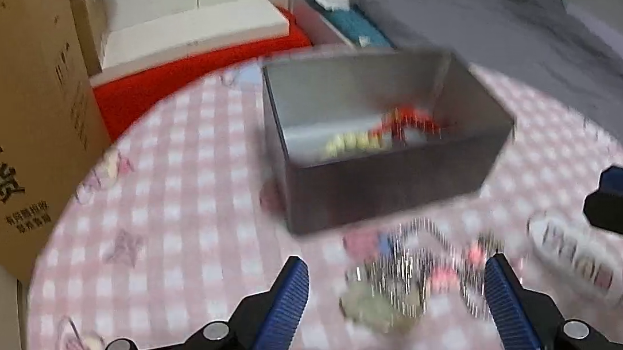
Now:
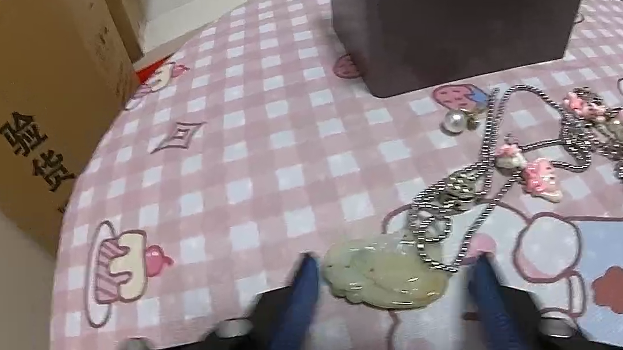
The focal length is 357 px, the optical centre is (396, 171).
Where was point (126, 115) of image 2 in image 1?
[78, 207]
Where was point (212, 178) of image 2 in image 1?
[154, 301]
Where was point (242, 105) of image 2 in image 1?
[179, 227]
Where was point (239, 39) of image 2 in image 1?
[180, 142]
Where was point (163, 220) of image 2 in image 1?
[117, 330]
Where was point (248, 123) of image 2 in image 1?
[184, 249]
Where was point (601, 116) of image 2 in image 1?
hidden
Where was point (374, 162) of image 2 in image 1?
hidden
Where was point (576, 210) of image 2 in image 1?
out of view
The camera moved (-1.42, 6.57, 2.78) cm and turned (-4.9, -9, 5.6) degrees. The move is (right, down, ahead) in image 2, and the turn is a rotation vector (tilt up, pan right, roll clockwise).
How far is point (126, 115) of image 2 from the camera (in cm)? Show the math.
In image 1: (78, 207)
Lens distortion: too large to triangulate
Depth ≈ 18.0 cm
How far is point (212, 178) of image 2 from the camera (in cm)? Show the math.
In image 1: (154, 301)
Lens distortion: too large to triangulate
Depth ≈ 15.0 cm
